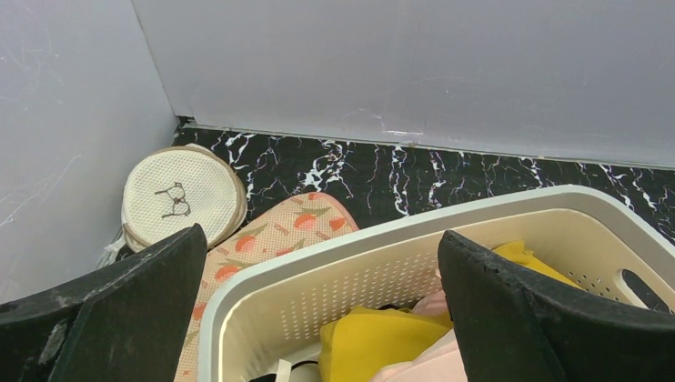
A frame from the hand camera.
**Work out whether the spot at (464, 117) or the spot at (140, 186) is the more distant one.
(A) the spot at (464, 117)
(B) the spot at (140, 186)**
A

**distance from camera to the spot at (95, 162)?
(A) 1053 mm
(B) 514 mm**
B

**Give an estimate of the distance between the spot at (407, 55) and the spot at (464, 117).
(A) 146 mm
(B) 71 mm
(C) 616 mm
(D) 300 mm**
A

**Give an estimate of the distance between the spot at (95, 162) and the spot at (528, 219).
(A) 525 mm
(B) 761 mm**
A

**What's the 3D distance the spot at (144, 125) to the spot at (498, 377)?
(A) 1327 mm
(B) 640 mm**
B

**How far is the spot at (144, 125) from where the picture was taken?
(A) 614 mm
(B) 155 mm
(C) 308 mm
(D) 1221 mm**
A

